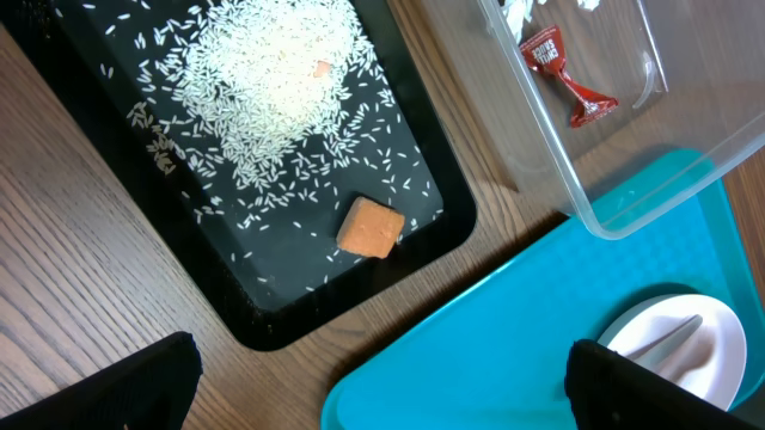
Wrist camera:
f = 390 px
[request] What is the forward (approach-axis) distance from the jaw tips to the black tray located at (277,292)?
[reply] 16.7 cm
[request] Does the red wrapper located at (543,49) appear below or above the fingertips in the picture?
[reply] above
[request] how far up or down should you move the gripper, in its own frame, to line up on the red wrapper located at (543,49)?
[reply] 5.8 cm up
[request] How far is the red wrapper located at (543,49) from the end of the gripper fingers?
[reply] 26.5 cm
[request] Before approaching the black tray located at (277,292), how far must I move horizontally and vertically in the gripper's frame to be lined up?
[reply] 8.0 cm left; 10.8 cm down
